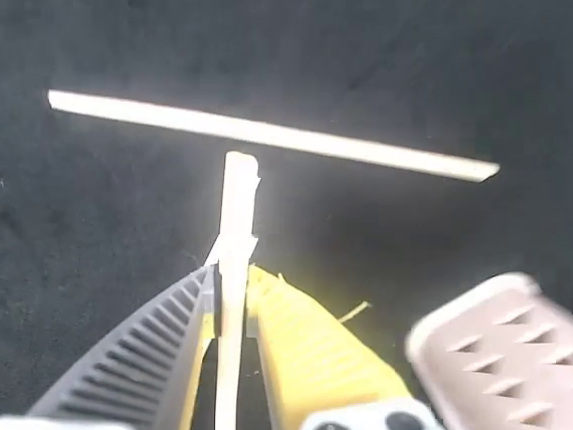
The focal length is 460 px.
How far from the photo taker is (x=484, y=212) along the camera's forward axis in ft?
0.794

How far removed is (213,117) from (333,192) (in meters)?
0.069

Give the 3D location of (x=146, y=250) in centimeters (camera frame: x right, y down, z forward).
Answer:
(-6.8, 1.7, 22.1)

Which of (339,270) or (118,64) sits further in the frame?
(339,270)

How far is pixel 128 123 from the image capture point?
0.670 feet

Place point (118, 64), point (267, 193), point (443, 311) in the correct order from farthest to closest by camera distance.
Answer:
point (443, 311)
point (267, 193)
point (118, 64)

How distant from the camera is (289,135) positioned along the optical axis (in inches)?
8.52

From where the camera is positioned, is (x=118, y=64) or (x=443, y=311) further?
(x=443, y=311)

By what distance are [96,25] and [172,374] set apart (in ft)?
0.531

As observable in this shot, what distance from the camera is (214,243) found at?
0.226 m

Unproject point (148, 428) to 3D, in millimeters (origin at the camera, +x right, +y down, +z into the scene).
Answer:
(-23, 35, 75)

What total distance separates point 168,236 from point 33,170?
0.219 feet

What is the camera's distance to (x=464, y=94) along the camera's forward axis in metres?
0.223

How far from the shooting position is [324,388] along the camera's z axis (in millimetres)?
88

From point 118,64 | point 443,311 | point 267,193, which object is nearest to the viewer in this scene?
point 118,64

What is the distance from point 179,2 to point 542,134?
0.608 feet

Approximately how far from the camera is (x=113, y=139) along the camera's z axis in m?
0.205

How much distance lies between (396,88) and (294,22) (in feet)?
0.186

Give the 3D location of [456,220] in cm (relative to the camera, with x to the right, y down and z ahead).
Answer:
(8.8, 0.3, 24.1)

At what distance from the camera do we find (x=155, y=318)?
101 mm

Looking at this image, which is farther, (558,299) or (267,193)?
(558,299)

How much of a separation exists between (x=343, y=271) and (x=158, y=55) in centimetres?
13.8

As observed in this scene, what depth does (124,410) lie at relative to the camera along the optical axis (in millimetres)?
78
